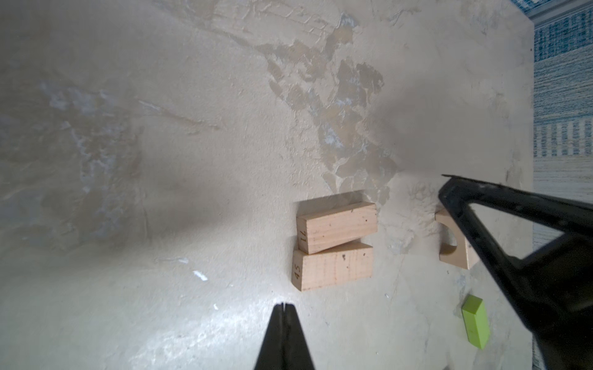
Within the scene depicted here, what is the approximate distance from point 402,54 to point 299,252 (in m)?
0.22

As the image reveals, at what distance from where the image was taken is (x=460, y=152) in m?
0.29

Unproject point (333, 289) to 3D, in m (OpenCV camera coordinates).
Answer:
(0.043, 0.091, 0.183)

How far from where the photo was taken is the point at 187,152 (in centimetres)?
12.8

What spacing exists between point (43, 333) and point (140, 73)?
131mm

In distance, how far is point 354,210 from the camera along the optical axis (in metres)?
0.17

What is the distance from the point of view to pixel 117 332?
113 mm

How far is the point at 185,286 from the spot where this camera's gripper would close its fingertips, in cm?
7.0

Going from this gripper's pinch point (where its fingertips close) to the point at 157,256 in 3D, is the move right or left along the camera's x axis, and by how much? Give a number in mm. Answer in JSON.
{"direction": "left", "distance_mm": 73}

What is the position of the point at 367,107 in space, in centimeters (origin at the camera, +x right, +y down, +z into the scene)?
(8.0, -6.5, 20.1)

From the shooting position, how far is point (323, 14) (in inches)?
6.88

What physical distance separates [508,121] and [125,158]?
0.55 m

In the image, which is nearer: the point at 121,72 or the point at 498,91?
the point at 121,72

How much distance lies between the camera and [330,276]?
16.2 centimetres

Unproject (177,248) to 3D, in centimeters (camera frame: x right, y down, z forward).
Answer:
(-6.5, 4.0, 12.6)

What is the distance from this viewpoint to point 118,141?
0.11 m

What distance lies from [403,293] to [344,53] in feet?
0.80

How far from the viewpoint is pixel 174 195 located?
12.5cm

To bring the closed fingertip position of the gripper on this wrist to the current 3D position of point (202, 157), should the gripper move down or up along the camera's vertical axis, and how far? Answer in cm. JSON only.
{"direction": "up", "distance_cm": 6.4}

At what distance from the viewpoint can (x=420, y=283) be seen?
24.5 centimetres

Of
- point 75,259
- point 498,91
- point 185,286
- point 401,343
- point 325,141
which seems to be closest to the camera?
point 75,259

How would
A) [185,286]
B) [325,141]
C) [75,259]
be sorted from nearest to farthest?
[75,259] < [185,286] < [325,141]

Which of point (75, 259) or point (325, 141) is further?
point (325, 141)

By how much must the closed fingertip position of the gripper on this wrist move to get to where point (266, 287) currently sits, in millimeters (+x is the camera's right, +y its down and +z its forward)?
(-13, 24, 59)

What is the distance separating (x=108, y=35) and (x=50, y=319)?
138mm

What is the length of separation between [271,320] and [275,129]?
0.375 feet

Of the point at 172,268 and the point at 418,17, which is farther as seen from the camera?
the point at 418,17
